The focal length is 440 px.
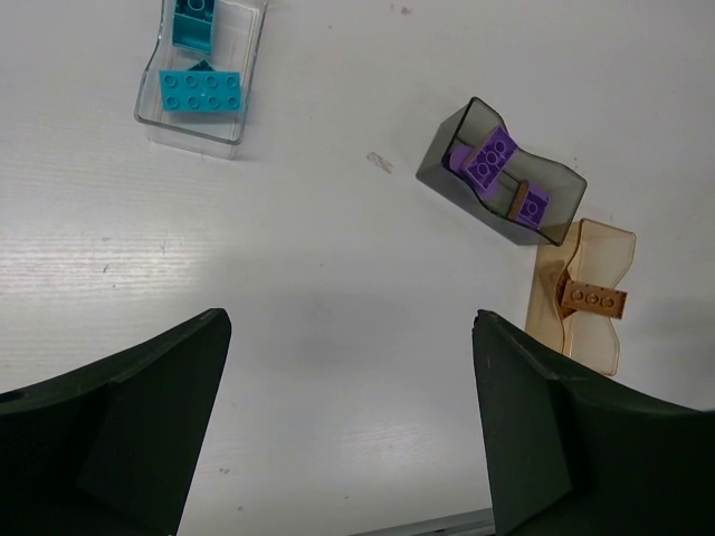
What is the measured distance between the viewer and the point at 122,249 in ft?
1.249

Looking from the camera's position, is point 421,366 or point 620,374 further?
point 620,374

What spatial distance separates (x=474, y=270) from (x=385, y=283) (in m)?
0.107

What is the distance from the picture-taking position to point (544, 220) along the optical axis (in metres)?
0.489

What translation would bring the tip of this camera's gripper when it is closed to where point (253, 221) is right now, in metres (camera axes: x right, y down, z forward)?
(-0.093, -0.064, 0.267)

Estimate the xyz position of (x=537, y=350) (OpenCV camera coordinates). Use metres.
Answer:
(0.043, 0.019, 0.105)

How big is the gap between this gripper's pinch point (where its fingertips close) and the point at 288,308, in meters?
0.284

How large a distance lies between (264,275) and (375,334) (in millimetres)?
129

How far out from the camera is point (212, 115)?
1.328ft

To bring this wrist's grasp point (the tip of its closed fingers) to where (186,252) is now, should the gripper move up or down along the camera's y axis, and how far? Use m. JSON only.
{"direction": "up", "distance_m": 0.034}

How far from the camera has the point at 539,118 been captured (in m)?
0.520

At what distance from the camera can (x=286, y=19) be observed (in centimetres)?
42.6

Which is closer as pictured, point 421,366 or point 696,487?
point 696,487

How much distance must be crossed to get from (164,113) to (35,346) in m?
0.228

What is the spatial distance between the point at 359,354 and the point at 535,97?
1.202 ft

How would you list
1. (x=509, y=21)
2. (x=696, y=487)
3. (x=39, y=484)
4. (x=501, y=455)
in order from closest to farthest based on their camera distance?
1. (x=696, y=487)
2. (x=39, y=484)
3. (x=501, y=455)
4. (x=509, y=21)

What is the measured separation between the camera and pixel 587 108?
0.542 m

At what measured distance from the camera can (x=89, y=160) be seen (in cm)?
37.3

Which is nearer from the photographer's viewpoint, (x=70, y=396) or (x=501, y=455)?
(x=70, y=396)

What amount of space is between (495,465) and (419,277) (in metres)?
0.359

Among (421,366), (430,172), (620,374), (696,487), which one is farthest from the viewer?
(620,374)

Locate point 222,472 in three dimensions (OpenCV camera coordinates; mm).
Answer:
(-125, 187, 406)

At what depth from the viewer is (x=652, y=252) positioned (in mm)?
577

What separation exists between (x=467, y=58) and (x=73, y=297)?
0.465 metres

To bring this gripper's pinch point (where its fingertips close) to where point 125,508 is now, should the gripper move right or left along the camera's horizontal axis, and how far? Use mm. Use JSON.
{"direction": "left", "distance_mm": 43}

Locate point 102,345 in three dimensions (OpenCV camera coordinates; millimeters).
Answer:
(-220, 63, 375)

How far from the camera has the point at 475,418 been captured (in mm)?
491
